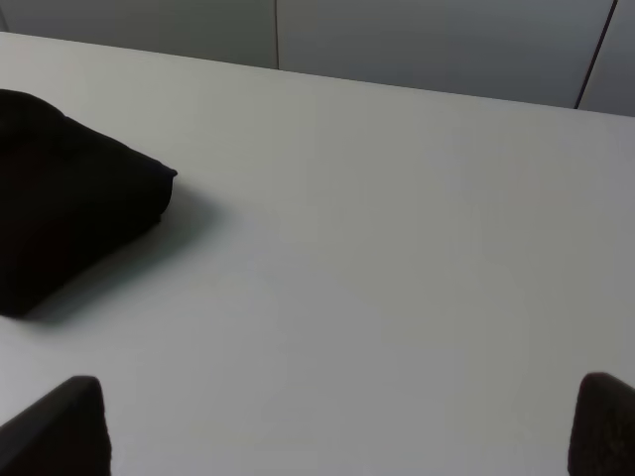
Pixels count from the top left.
farther one between the surface at 299,166 and the surface at 50,271:
The surface at 299,166
the surface at 619,56 distance from lens:
67.7cm
spatial distance the surface at 619,56 to the surface at 185,282:
53.8cm
nearer the camera, the surface at 166,164 or the surface at 185,282:
The surface at 185,282
spatial distance the surface at 530,52 to the surface at 82,102:
49.1cm
viewer distance to the surface at 530,52:
69.4cm
viewer distance to the surface at 82,102:
61.6cm
